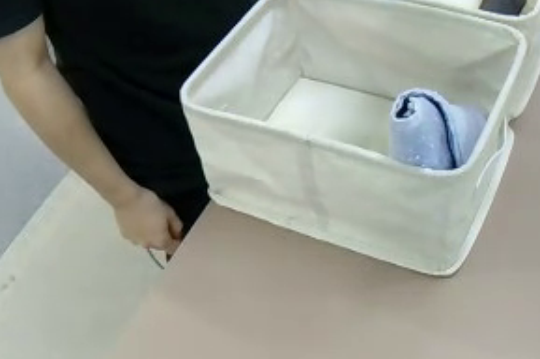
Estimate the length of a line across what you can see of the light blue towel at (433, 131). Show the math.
Physical size ~ 5.7 cm
Opposite edges: (422, 167), (445, 99)
Size in pixels = sqrt((445 - 422)**2 + (167 - 99)**2) = 72 px
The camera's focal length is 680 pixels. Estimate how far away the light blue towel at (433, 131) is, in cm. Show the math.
Distance = focal length * physical size / size in pixels = 680 * 5.7 / 72 = 53.8 cm
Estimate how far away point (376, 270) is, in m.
0.643
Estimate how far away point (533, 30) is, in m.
0.650
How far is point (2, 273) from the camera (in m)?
1.782
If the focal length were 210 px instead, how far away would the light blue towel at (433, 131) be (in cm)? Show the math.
Distance = focal length * physical size / size in pixels = 210 * 5.7 / 72 = 16.6 cm
